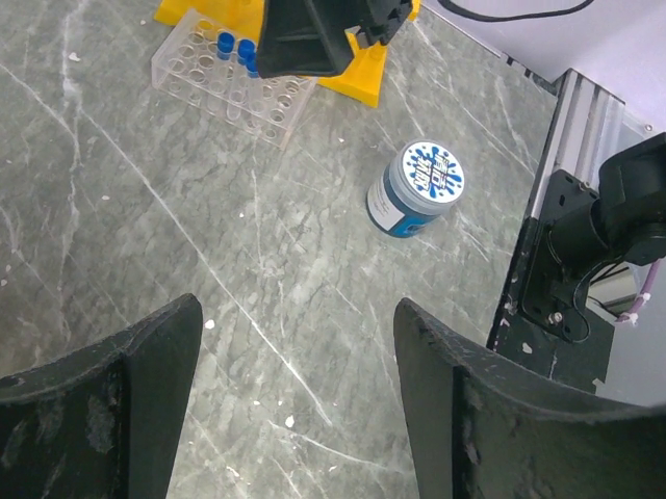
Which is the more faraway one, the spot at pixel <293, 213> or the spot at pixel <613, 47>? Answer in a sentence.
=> Seen from the camera, of the spot at pixel <293, 213> and the spot at pixel <613, 47> the further one is the spot at pixel <613, 47>.
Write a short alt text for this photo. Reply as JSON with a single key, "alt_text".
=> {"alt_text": "A robot's view of a marble-patterned surface with a round jar and a clear rack of capped tubes, with black gripper fingers in the foreground."}
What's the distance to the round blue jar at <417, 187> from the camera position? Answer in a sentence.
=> From the viewpoint of this photo, the round blue jar at <417, 187> is 37 centimetres away.
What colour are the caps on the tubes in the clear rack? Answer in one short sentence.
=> The caps on the tubes are blue.
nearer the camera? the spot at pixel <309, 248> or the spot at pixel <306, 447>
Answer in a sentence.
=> Between the spot at pixel <309, 248> and the spot at pixel <306, 447>, the one more in the foreground is the spot at pixel <306, 447>.
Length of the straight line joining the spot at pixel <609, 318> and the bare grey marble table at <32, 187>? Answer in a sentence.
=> The segment joining the spot at pixel <609, 318> and the bare grey marble table at <32, 187> has a length of 55 centimetres.
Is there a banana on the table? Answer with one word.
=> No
